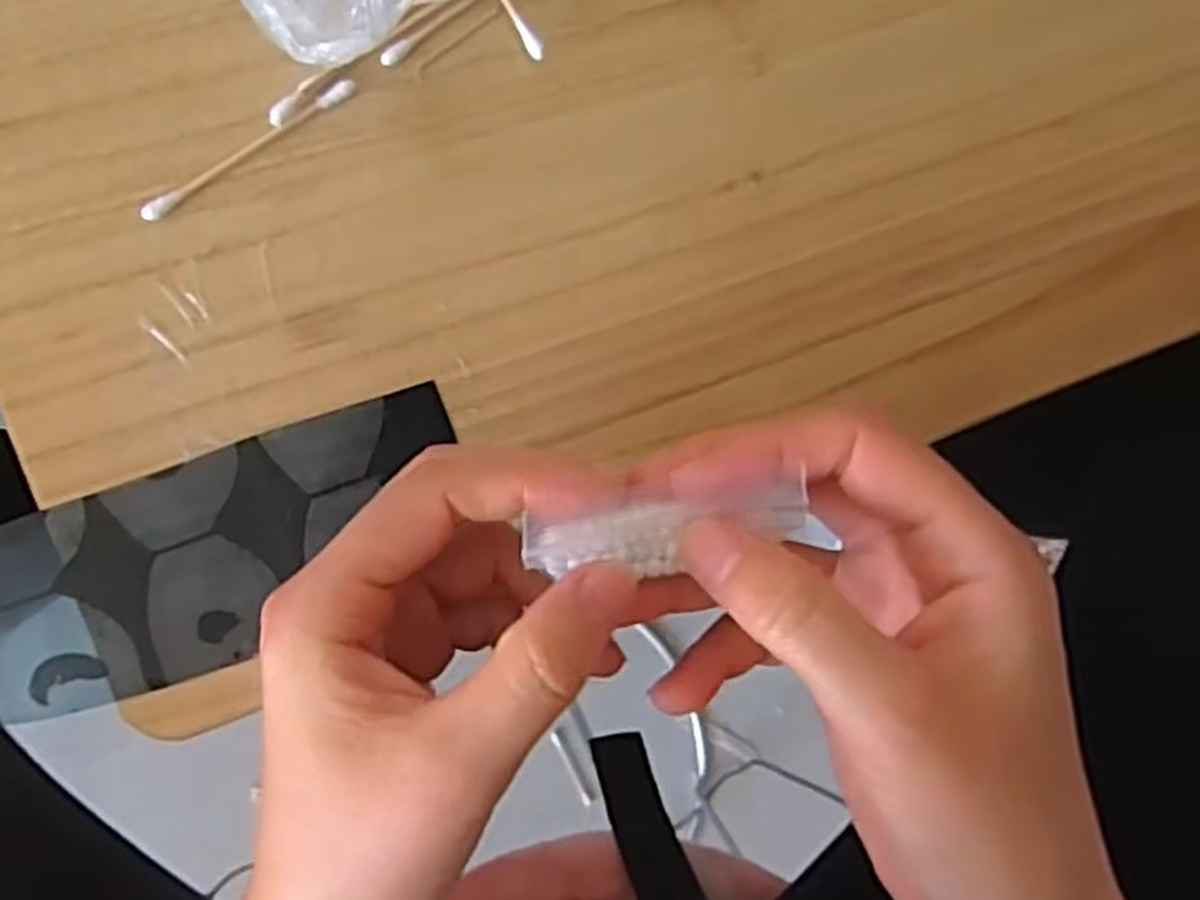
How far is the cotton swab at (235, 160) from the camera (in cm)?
27.9
